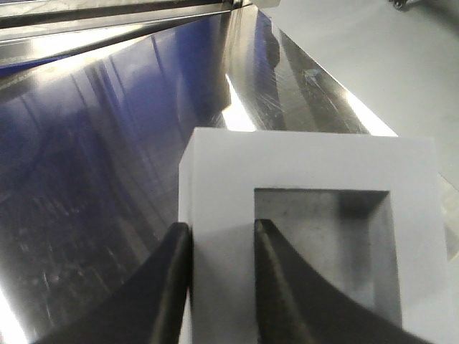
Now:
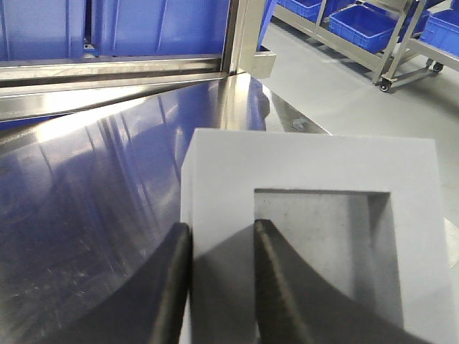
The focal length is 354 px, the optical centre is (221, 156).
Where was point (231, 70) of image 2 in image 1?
[235, 1]
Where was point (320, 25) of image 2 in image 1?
out of view
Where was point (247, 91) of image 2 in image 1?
[253, 31]
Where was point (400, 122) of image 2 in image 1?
[411, 46]
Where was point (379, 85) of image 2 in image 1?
[392, 1]
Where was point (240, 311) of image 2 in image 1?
moved
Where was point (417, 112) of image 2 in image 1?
[430, 34]
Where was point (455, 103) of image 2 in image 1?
out of view
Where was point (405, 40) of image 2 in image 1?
out of view
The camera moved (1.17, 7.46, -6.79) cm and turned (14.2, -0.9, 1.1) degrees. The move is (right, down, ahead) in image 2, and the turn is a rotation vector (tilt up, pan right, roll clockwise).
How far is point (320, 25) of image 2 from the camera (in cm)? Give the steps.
Match in image 1: out of view, so can't triangulate
Depth ≈ 287.1 cm
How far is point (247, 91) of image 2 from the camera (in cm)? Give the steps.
Match in image 1: (253, 31)
Lens distortion: small
Corrected for the turn = (253, 31) rotated by (-14.2, 0.9, -1.1) degrees = (255, 123)
Parallax in y = 123 - 91 = 32 px
Pixels from centre = 123 - 156 = -33 px
Depth = (focal length × move down - pixels from centre × move ahead) / parallax = (354 × 7.46 - (-33) × (-6.79)) / 32 = (2640.84 - 224.07) / 32 = 2416.77 / 32 = 75.5 cm
